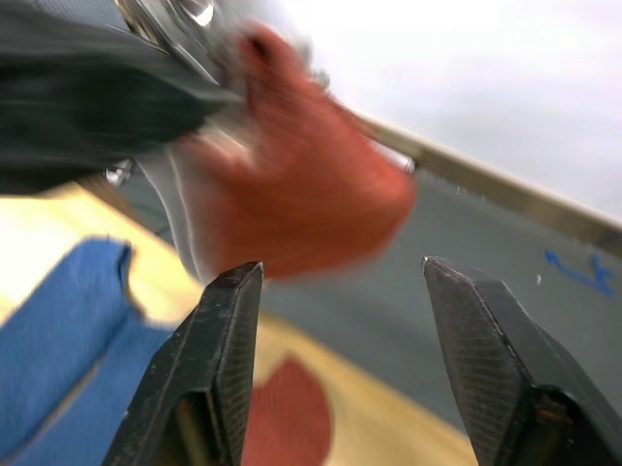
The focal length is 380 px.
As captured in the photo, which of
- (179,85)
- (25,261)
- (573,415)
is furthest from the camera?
(25,261)

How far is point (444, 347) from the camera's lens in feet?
0.30

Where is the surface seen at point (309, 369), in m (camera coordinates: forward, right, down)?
(0.251, -0.001, 0.092)

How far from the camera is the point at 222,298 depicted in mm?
75

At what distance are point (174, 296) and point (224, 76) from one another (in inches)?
8.63

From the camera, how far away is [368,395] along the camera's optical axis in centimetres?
23.8

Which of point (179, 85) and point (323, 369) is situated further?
point (323, 369)

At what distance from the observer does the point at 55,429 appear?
0.790 feet

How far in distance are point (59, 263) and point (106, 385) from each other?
0.12 metres

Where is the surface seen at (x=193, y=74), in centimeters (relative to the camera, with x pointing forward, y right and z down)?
(10.1, -3.1, -4.2)

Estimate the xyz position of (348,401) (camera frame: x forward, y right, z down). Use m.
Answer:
(0.238, 0.023, 0.108)

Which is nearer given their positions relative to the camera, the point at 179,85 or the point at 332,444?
the point at 179,85

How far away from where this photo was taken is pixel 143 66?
8.8cm

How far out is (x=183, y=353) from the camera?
0.209 ft

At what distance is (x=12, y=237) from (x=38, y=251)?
0.111ft

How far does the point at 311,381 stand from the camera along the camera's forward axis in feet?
0.81

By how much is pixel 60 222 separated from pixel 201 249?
10.66 inches

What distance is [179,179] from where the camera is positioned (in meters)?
0.12

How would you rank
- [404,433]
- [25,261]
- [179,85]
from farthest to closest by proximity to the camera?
1. [25,261]
2. [404,433]
3. [179,85]

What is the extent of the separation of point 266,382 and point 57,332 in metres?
0.16

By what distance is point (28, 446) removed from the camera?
0.24 m

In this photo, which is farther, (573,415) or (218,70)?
(218,70)

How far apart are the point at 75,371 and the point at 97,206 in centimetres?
14.8
